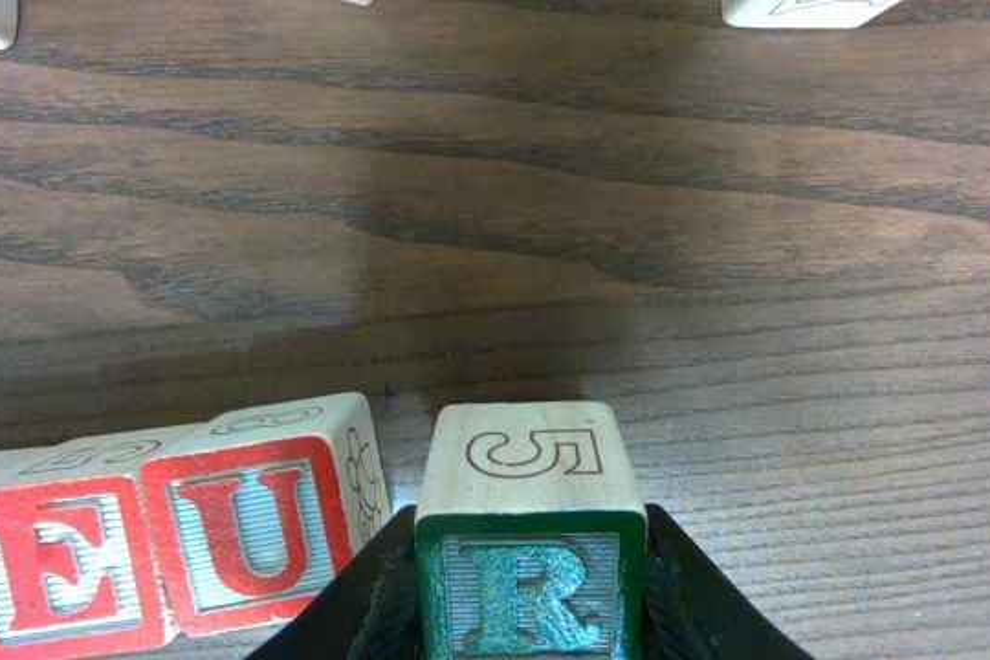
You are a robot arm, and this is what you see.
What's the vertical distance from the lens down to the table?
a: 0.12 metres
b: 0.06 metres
a
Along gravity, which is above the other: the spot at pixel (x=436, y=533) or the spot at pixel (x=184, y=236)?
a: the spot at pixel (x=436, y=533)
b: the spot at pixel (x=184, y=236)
a
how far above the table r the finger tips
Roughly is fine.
0.03 metres
